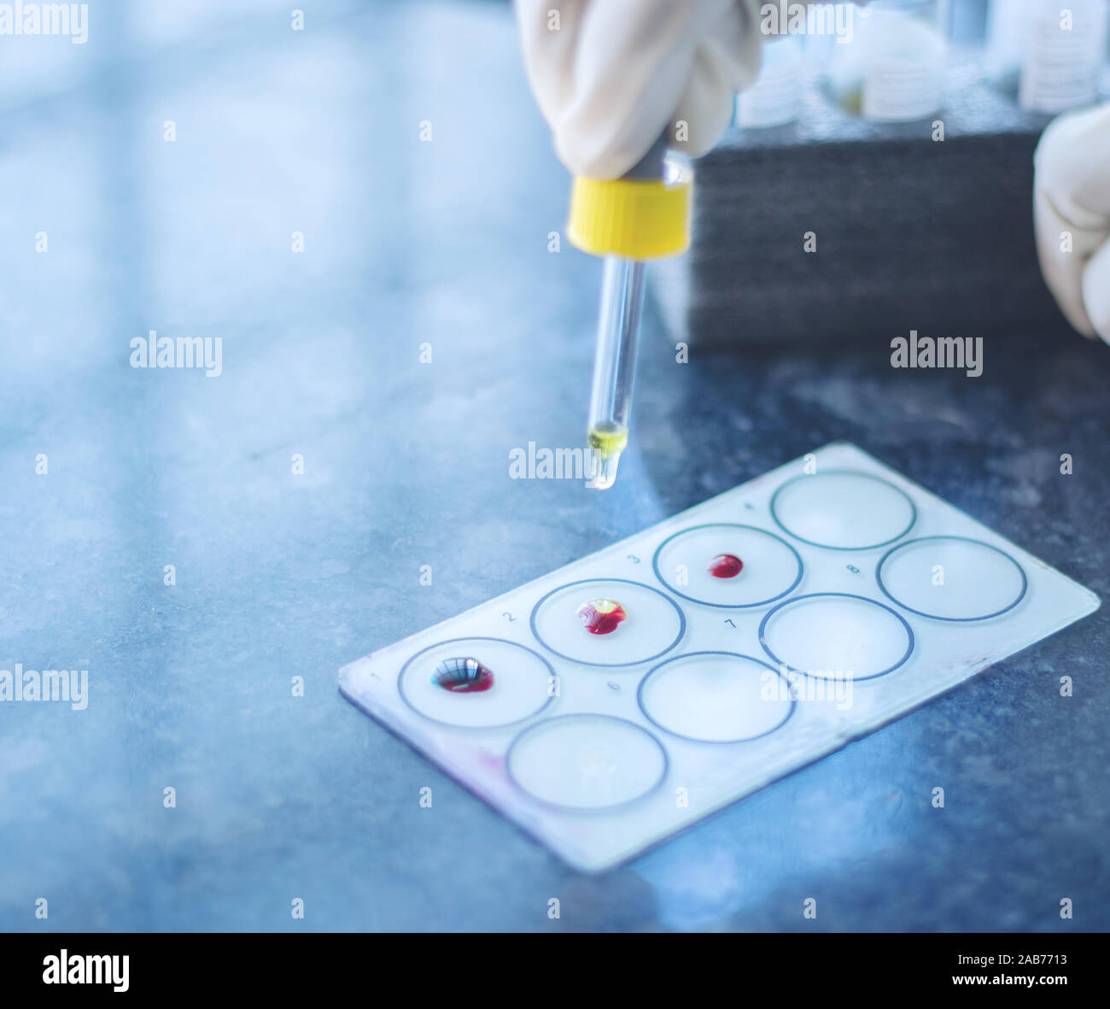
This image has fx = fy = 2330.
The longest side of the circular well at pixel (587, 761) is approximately 0.022 metres.
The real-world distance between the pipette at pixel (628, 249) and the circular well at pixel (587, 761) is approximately 0.072 metres.
